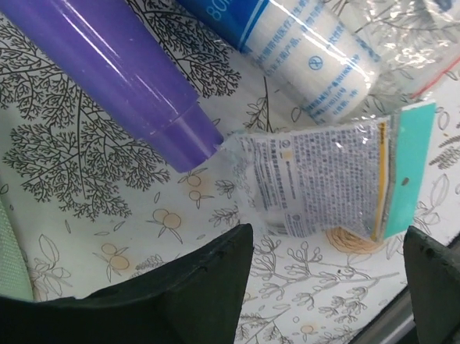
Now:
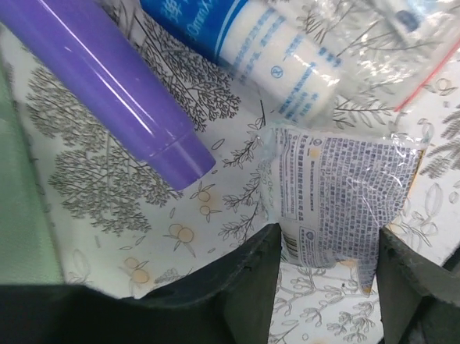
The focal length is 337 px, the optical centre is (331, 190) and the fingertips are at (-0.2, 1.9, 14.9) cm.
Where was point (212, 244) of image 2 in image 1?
[201, 230]
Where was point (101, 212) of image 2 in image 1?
[71, 195]
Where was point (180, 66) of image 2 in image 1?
[170, 32]
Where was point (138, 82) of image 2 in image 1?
[134, 46]
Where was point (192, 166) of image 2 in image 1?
[198, 145]
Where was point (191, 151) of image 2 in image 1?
[196, 129]
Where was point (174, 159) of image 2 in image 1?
[177, 137]
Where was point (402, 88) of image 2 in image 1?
[423, 73]
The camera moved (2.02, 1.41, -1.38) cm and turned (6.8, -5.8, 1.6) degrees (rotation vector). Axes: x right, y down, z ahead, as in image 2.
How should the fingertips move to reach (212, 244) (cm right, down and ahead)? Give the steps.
Same point in image 1: (201, 230)
Lens distortion: small
With the camera's turn undone = (201, 230) rotated by (-6.8, 5.8, -1.6) degrees = (238, 272)
Parallax in y = 272 - 244 = 28 px
Pixels from centre = 272 - 190 = 82 px
Depth = (focal length · move down - pixels from centre · move ahead) / parallax = (337 · 1.41 - 82 · (-1.38)) / 28 = (475.17 - (-113.16)) / 28 = 588.33 / 28 = 21.0 cm
Right of the camera = (x - centre x) · depth / focal length = (212 - 331) · 21.0 / 337 = -7.4 cm
Down from the camera = (y - centre y) · depth / focal length = (244 - 190) · 21.0 / 337 = 3.4 cm
From the fingertips = (right, down, depth) - fingertips = (-7.4, 3.4, 21.0) - (-0.2, 1.9, 14.9) = (-7.2, 1.5, 6.1) cm
If I closed now, would that point be between the fingertips? no
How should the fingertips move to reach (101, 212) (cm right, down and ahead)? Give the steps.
Same point in image 1: (71, 195)
Lens distortion: small
With the camera's turn undone = (71, 195) rotated by (-6.8, 5.8, -1.6) degrees = (120, 240)
Parallax in y = 240 - 212 = 28 px
Pixels from centre = 240 - 190 = 50 px
Depth = (focal length · move down - pixels from centre · move ahead) / parallax = (337 · 1.41 - 50 · (-1.38)) / 28 = (475.17 - (-69)) / 28 = 544.17 / 28 = 19.4 cm
Right of the camera ≈ -13.4 cm
Down from the camera ≈ 1.3 cm
From the fingertips = (right, down, depth) - fingertips = (-13.4, 1.3, 19.4) - (-0.2, 1.9, 14.9) = (-13.2, -0.6, 4.5) cm
If I closed now, would that point be between the fingertips? no
